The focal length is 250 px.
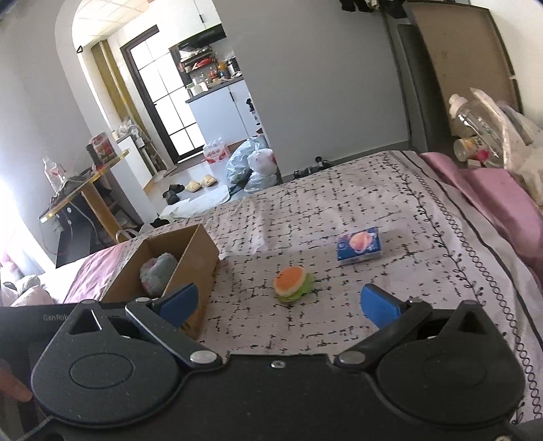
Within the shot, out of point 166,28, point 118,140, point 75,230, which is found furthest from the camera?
point 118,140

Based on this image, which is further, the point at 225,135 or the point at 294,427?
the point at 225,135

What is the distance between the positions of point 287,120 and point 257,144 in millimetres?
273

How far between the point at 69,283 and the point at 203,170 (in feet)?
6.793

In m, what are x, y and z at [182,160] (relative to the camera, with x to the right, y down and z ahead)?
(-1.329, -0.872, 3.274)

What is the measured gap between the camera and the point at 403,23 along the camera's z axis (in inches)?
34.91

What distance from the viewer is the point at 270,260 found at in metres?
0.457

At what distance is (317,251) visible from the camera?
1.430 ft

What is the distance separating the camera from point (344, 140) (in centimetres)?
152.1

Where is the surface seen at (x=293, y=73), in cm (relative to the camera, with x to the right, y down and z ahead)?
(8.8, -87.2, 128.0)

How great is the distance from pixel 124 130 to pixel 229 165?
1.894 meters

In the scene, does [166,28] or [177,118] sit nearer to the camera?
[166,28]

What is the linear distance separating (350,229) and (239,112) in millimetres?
2444

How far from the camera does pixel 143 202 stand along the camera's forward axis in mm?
1859

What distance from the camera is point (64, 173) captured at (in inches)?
35.63

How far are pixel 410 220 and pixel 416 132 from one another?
4.292 ft

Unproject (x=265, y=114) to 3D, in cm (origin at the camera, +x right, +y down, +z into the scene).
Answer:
(-7.6, -65.6, 142.8)

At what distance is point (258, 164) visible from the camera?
5.333ft

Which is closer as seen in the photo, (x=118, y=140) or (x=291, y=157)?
(x=291, y=157)

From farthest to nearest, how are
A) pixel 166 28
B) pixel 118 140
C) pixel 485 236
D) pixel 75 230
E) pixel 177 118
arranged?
pixel 177 118, pixel 118 140, pixel 166 28, pixel 75 230, pixel 485 236

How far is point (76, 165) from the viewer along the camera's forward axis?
1.400 metres

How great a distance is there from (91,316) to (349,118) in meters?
1.616

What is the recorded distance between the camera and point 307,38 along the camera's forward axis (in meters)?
1.151
